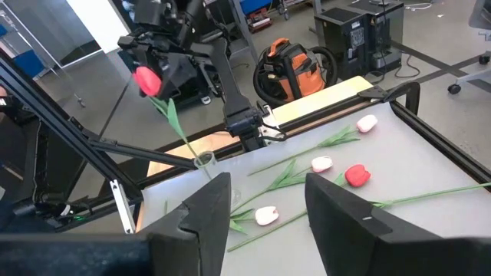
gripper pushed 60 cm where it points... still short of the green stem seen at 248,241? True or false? False
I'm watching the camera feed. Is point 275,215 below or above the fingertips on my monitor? Below
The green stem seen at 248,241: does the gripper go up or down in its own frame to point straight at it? Down
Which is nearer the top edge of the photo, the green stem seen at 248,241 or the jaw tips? The jaw tips
